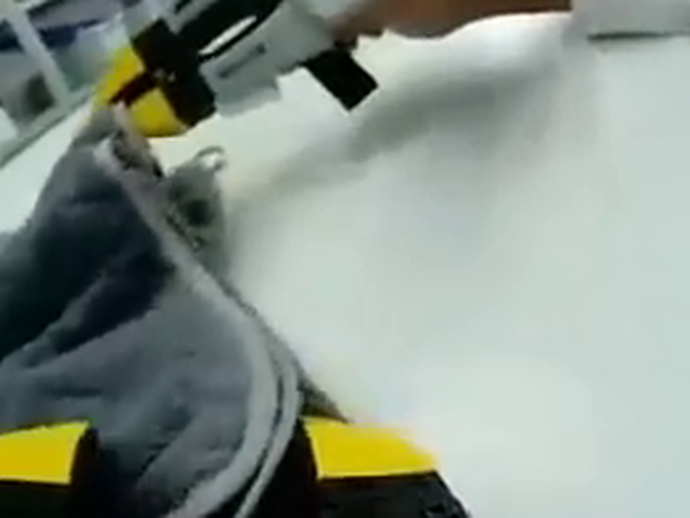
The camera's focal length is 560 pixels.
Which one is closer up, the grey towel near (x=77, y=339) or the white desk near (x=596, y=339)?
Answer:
the white desk
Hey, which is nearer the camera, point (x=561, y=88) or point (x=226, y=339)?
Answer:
point (x=226, y=339)
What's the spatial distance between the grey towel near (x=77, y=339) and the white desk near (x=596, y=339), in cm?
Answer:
approx. 16 cm
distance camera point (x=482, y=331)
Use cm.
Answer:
approx. 16 cm
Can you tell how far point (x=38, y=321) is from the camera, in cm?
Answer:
approx. 18 cm
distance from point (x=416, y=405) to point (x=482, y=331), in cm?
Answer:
approx. 3 cm
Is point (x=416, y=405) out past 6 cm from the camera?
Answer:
yes
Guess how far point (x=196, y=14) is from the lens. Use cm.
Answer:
approx. 26 cm
